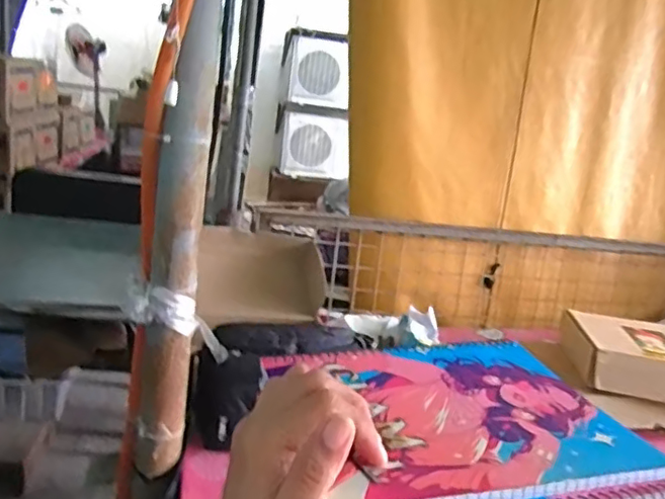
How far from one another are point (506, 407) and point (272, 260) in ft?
3.392

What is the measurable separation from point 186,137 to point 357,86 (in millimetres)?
814

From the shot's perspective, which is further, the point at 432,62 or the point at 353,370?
the point at 432,62

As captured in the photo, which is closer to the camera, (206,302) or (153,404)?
(153,404)

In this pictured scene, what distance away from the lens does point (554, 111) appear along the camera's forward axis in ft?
4.814

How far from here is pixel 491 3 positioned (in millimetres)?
1400

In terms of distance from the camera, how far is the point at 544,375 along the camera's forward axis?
1.339 ft

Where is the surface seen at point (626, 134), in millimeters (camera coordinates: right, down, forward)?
(776, -307, 1538)

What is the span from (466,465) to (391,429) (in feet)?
0.143

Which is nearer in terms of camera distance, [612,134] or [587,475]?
[587,475]

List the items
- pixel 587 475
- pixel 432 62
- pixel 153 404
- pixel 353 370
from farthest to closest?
pixel 432 62 > pixel 153 404 > pixel 353 370 > pixel 587 475

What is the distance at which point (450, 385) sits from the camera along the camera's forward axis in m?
0.380

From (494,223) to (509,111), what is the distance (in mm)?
282

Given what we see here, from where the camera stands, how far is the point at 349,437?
0.269 m

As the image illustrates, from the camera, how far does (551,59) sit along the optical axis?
145.0cm

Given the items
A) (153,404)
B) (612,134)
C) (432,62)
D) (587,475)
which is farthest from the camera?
(612,134)

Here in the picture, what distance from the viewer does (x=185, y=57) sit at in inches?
25.58

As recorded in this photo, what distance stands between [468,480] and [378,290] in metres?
1.167

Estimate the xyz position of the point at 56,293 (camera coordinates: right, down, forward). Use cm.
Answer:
(-83.1, 12.9, 175.4)

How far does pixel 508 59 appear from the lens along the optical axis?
142.6 centimetres

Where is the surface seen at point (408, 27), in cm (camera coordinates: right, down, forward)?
(17.7, -51.9, 133.9)

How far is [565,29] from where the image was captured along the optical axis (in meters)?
1.453

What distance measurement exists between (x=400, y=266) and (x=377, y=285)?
76mm
